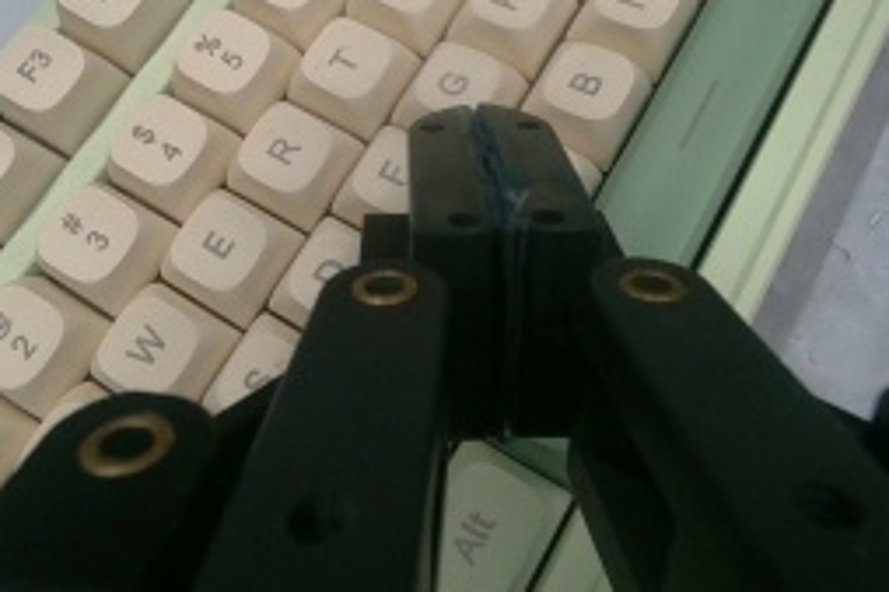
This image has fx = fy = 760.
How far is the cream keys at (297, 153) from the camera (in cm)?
12.7
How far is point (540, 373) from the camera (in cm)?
8.7
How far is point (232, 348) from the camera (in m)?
0.12
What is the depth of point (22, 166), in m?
0.13
